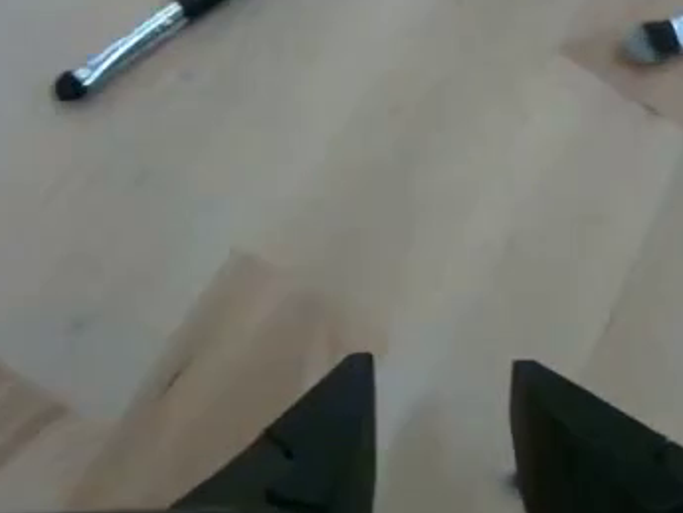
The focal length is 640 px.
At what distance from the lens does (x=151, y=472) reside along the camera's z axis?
0.459 feet

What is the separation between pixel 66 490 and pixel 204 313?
46 mm

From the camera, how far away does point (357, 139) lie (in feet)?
0.539

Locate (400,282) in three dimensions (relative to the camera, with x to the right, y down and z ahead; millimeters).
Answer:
(15, 6, 156)

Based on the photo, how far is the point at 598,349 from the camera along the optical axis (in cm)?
15.5

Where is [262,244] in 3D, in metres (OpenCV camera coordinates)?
(-0.019, -0.003, 0.155)

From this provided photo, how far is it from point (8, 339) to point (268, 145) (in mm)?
73

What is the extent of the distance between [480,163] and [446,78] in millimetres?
25

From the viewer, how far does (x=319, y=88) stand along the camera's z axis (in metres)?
0.167

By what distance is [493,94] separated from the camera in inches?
6.75

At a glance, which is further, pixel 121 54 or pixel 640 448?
pixel 121 54

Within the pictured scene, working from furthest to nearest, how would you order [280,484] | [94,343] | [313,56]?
[313,56], [94,343], [280,484]

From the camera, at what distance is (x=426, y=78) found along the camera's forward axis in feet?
0.560

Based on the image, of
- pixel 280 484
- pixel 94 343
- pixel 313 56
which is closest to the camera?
pixel 280 484

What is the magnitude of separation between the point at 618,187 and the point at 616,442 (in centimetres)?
11.2

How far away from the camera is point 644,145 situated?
172 millimetres

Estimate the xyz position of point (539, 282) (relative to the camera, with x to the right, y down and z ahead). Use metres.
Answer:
(0.050, 0.006, 0.159)

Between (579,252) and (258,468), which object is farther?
(579,252)

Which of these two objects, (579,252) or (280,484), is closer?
(280,484)

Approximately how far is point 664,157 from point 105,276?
0.485 ft

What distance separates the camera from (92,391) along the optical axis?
143 mm

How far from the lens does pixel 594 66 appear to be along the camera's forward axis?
0.177 m

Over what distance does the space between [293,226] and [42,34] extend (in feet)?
0.257
